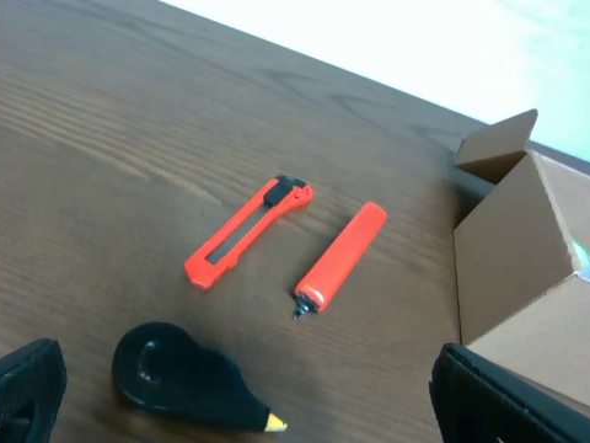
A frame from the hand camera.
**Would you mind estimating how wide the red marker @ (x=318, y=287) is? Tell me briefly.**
About 21 mm across.

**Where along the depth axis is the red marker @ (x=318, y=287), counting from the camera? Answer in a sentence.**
I'd say 253 mm.

